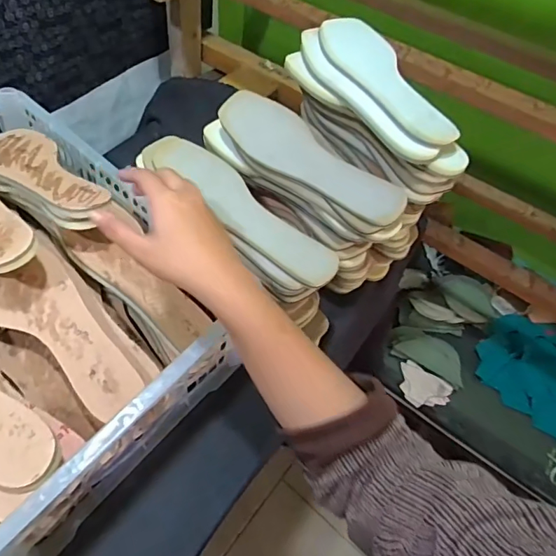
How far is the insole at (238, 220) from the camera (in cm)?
49.8
